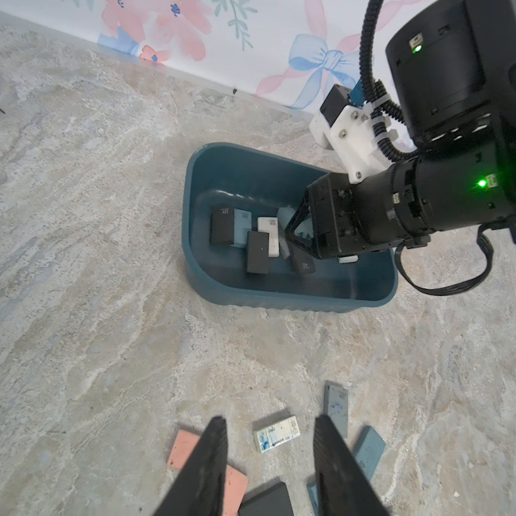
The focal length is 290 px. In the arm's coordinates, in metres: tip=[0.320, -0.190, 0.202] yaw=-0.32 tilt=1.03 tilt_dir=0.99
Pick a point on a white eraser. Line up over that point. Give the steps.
White eraser: pixel (279, 432)
Where the gripper would land: (187, 432)
Error right in the image ~ 0.083 m
Error up in the image ~ 0.000 m
Image right, in the arm's axes = (cos(yaw), sin(yaw)) = (cos(-0.32), sin(-0.32)) = (0.949, -0.315)
Image up, in the arm's axes = (-sin(yaw), cos(yaw)) = (0.315, 0.949)
Move = error right * image right + error up * image up = 0.083 * (0.949, -0.315) + 0.000 * (0.315, 0.949) = (0.079, -0.026) m
Target = tip + move = (0.320, -0.190) + (0.079, -0.026) = (0.399, -0.216) m
Length of the move = sqrt(0.079**2 + (-0.026)**2) = 0.083 m
Lined up before moving (within 0.02 m)? 0.083 >= 0.02, so no
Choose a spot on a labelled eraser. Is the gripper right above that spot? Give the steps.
Labelled eraser: pixel (222, 222)
Where the gripper would land: (187, 432)
Error right in the image ~ 0.011 m
Error up in the image ~ 0.193 m
Image right, in the arm's axes = (cos(yaw), sin(yaw)) = (cos(-0.32), sin(-0.32)) = (0.949, -0.315)
Image up, in the arm's axes = (-sin(yaw), cos(yaw)) = (0.315, 0.949)
Move = error right * image right + error up * image up = 0.011 * (0.949, -0.315) + 0.193 * (0.315, 0.949) = (0.071, 0.180) m
Target = tip + move = (0.320, -0.190) + (0.071, 0.180) = (0.391, -0.010) m
Length of the move = sqrt(0.071**2 + 0.180**2) = 0.193 m
Lined up (within 0.02 m)? 0.193 >= 0.02, so no
